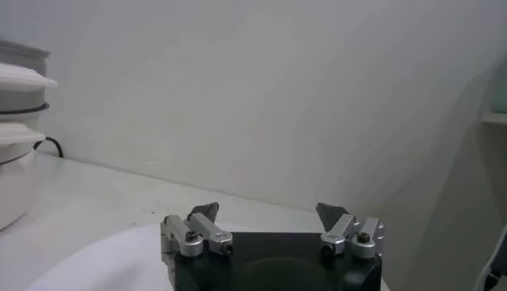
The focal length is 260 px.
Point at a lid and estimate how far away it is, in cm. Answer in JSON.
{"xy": [20, 78], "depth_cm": 24.5}
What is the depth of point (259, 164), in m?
0.556
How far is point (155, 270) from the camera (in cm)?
30.0
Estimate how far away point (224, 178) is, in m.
0.565
